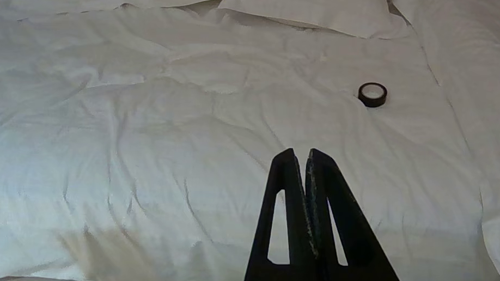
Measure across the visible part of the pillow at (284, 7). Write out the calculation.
Physical size ~ 41.7 cm
Edges: (219, 7), (387, 7)
Apparent size = 387 - 219 = 168 px
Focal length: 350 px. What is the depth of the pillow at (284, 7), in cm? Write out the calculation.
Depth = focal length * physical size / apparent size = 350 * 41.7 / 168 = 86.9 cm
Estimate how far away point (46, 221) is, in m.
0.559
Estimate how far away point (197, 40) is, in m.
0.838
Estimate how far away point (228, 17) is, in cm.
91.7
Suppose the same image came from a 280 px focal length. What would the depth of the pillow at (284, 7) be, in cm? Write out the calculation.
Depth = focal length * physical size / apparent size = 280 * 41.7 / 168 = 69.5 cm
